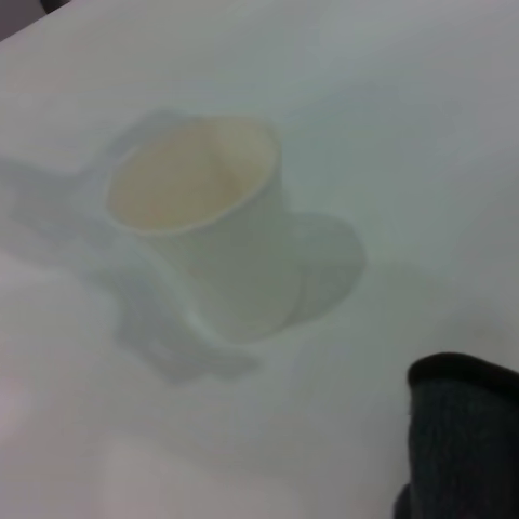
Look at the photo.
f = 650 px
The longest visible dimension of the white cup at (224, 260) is 9.6 cm.
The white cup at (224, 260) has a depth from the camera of 25.5 cm.
